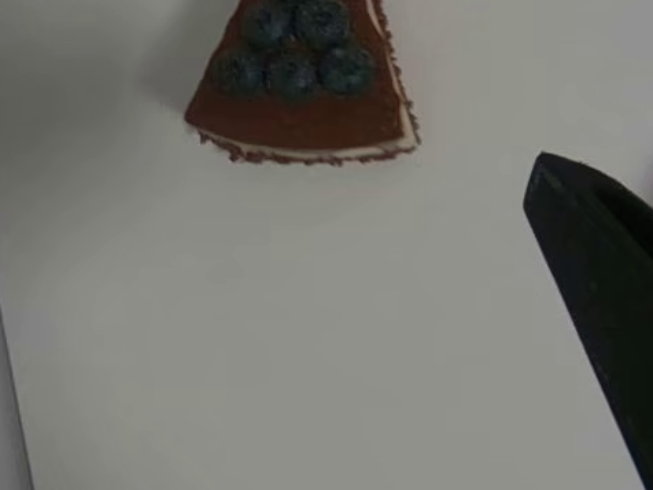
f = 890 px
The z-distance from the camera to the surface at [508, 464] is 325 mm.
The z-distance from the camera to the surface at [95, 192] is 335 mm.
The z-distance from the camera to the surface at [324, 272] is 326 mm.
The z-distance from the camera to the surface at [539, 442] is 323 mm.
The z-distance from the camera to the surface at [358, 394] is 330 mm.
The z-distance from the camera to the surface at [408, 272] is 323 mm.
